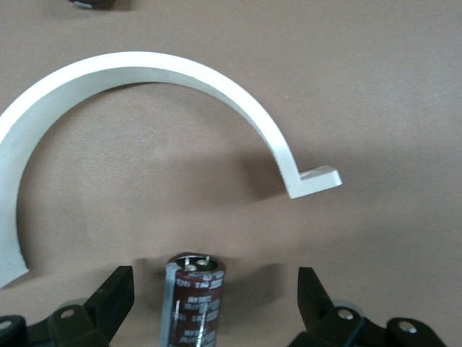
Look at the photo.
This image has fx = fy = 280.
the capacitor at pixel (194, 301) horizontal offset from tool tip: 0.8 centimeters left
